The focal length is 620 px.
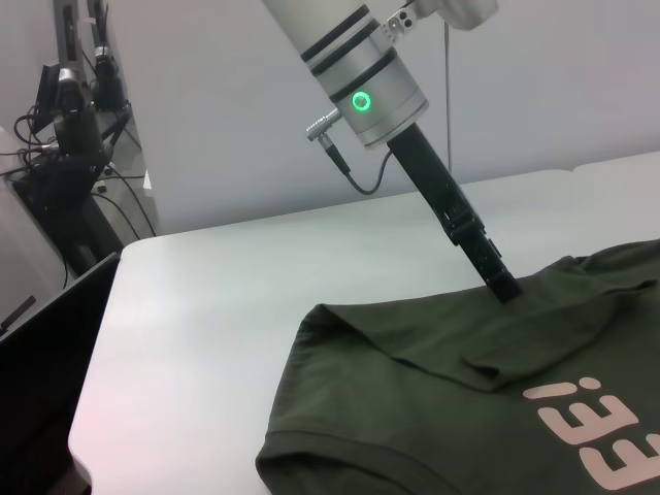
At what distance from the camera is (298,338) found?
0.514 m

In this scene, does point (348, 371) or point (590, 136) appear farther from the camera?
point (590, 136)

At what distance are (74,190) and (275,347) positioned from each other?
1.317 meters

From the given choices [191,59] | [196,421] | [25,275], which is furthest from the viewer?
[25,275]

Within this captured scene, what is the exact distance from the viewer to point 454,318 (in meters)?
0.526

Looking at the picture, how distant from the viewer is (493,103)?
0.844 metres

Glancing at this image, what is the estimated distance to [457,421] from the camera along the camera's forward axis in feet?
1.349

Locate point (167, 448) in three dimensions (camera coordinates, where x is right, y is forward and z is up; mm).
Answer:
(-115, 431, -136)

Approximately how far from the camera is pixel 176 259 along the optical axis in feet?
2.389

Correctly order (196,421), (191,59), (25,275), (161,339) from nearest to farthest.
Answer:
(196,421) < (161,339) < (191,59) < (25,275)

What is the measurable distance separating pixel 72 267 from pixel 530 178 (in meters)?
1.395

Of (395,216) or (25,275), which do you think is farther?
(25,275)

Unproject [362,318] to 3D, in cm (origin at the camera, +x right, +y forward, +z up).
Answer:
(2.3, 53.9, -5.9)

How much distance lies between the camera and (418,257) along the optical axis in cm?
65.4

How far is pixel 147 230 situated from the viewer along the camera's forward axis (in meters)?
2.019

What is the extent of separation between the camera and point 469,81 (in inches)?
32.54

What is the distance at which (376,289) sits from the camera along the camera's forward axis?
602 millimetres

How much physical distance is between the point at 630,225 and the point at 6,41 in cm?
215.2

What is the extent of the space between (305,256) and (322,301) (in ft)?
0.364

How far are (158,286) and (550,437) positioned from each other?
17.09 inches

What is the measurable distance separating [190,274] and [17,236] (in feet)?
4.005

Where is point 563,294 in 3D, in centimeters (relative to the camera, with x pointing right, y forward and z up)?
(19.5, 53.9, -3.8)
